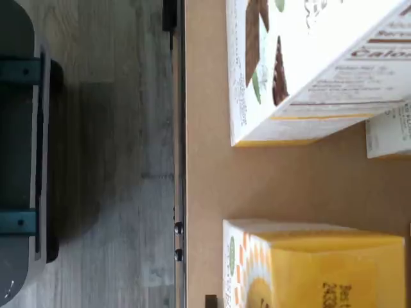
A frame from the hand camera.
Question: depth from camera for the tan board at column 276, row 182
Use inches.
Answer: It's 10.1 in away.

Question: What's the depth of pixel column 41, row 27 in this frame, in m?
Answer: 0.963 m or so.

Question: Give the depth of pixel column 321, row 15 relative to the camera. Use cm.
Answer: 9.8 cm, roughly.

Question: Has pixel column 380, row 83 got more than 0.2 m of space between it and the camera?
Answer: No

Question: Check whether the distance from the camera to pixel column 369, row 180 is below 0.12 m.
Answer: No

